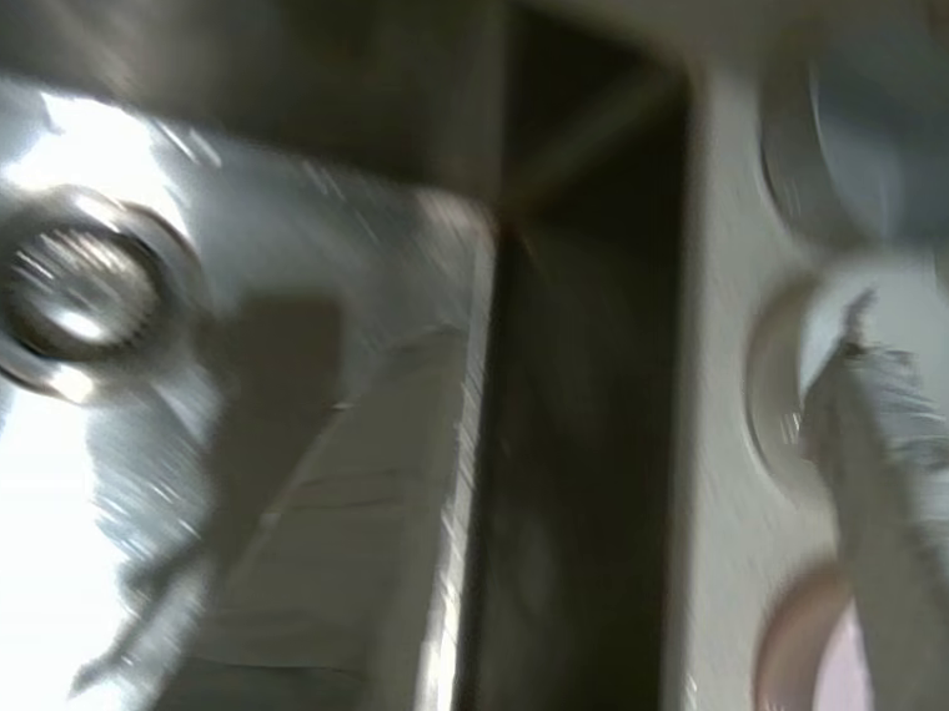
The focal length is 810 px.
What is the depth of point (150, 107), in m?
0.469
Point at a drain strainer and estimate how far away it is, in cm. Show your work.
Pixel: (86, 290)
Endpoints: (53, 392), (117, 204)
Apparent size = √((117 − 53)² + (392 − 204)²) = 199 px
Physical size ≈ 11.7 cm
Distance = focal length × physical size / apparent size = 810 × 11.7 / 199 = 47.6 cm
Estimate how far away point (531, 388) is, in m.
0.503
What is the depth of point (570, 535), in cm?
43.8
